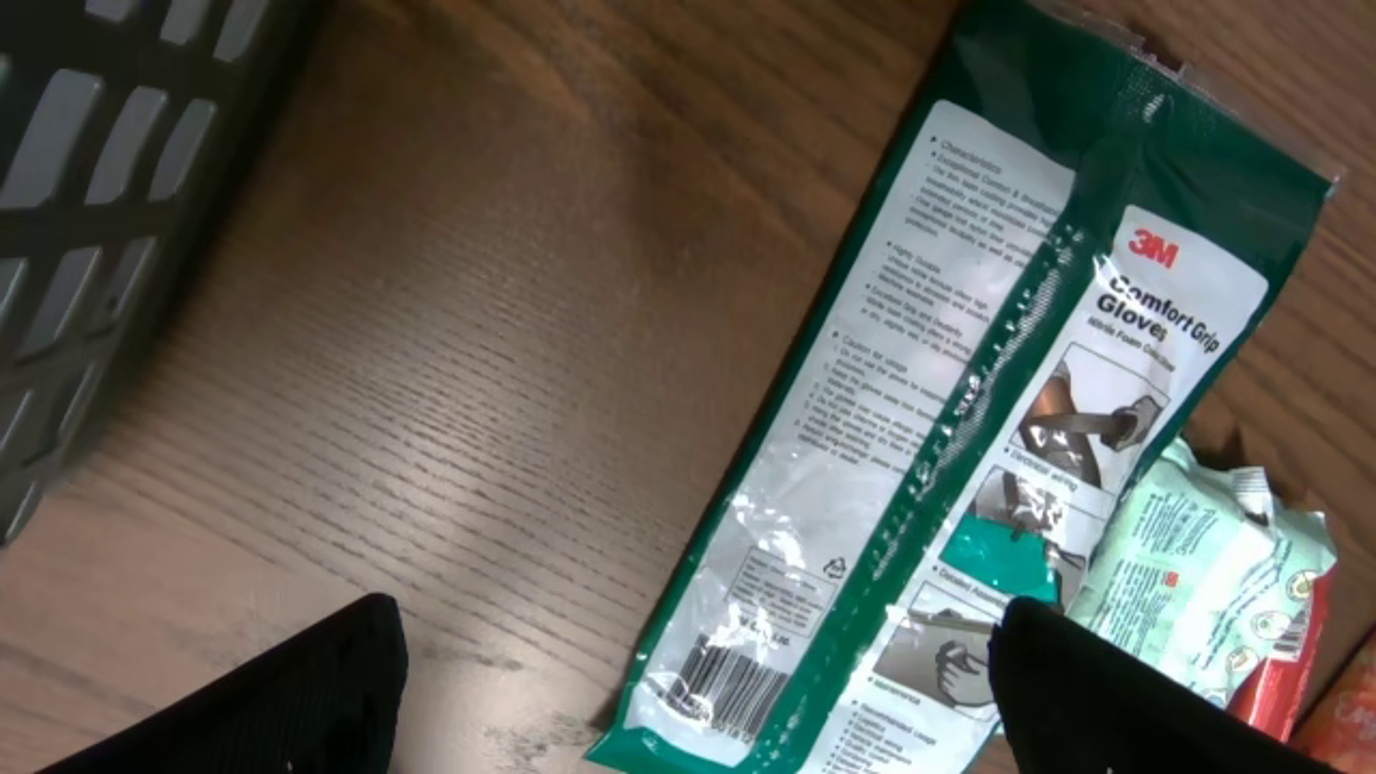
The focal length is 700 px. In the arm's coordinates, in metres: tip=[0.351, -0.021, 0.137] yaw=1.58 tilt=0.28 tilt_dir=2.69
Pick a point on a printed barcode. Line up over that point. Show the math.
Printed barcode: pixel (727, 689)
Spot straight below the gripper: (636, 400)
Error right in the picture ≈ 0.031 m
Error up in the picture ≈ -0.104 m
Picture right, in the arm's axes = (cos(yaw), sin(yaw)) = (cos(1.58), sin(1.58)) = (-0.009, 1.000)
Picture up, in the arm's axes = (-sin(yaw), cos(yaw)) = (-1.000, -0.009)
Move = error right * picture right + error up * picture up = 0.031 * (-0.009, 1.000) + (-0.104) * (-1.000, -0.009) = (0.104, 0.032) m
New position = tip + move = (0.351, -0.021) + (0.104, 0.032) = (0.455, 0.011) m
Length of the move = sqrt(0.104^2 + 0.032^2) = 0.109 m
Already lined up (within 0.02 m)? 0.109 >= 0.02, so no
